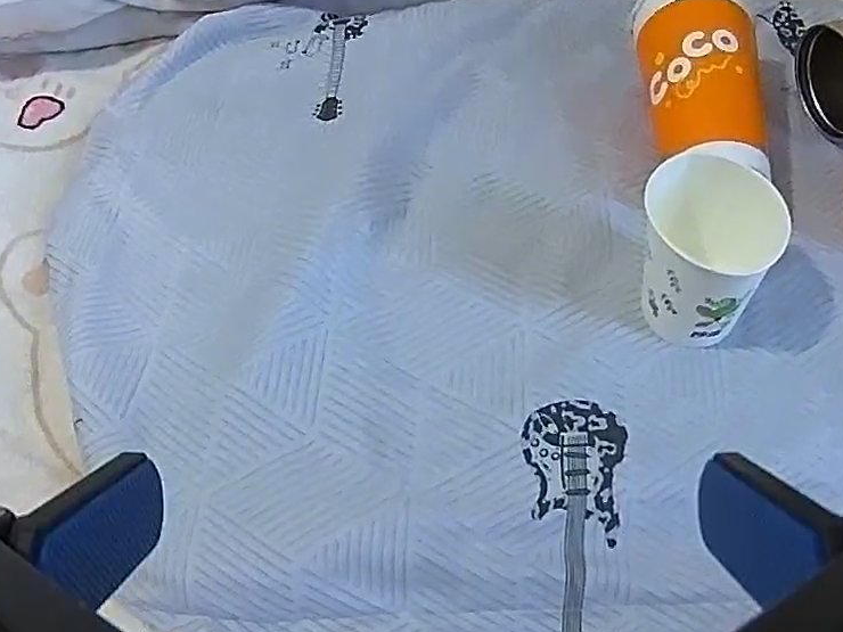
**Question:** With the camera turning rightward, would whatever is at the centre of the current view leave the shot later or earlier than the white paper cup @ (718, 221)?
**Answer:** Earlier.

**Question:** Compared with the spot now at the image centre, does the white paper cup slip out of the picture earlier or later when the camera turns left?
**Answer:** Earlier.

